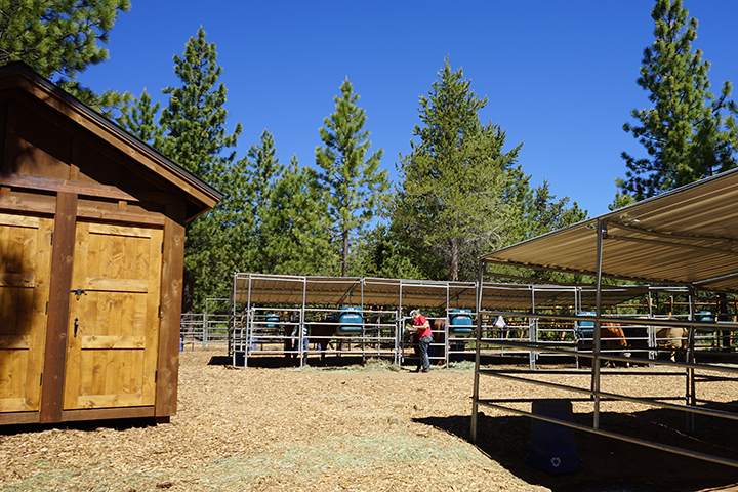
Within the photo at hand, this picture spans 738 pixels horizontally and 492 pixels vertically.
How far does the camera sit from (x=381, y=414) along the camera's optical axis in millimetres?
8227

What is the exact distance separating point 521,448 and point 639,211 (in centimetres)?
347

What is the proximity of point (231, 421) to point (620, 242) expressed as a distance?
19.6 feet

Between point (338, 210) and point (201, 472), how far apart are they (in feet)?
83.6

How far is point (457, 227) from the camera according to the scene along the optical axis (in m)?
27.7

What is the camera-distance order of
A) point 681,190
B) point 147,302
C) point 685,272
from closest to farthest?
point 681,190, point 147,302, point 685,272

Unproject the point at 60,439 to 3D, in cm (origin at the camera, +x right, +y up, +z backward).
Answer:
(-365, -229, -614)

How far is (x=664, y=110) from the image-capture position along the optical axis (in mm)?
22797

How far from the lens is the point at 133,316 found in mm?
6977

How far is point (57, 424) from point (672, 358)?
60.7ft

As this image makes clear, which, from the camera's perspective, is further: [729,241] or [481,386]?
[481,386]

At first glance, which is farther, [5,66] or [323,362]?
[323,362]

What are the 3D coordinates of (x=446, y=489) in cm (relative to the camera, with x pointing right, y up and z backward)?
(75, -236, -503)

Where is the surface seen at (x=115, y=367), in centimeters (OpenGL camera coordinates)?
(-333, -160, -681)

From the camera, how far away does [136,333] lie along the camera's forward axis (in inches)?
275

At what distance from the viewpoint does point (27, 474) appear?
504cm

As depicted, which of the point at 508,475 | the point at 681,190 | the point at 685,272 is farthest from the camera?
the point at 685,272

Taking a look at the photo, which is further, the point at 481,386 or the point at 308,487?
the point at 481,386

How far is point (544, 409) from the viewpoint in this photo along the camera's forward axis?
6.19 m

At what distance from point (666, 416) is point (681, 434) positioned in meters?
1.20

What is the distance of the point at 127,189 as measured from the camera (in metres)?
7.06

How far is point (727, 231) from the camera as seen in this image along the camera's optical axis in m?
6.66

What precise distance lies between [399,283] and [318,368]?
3.39 m
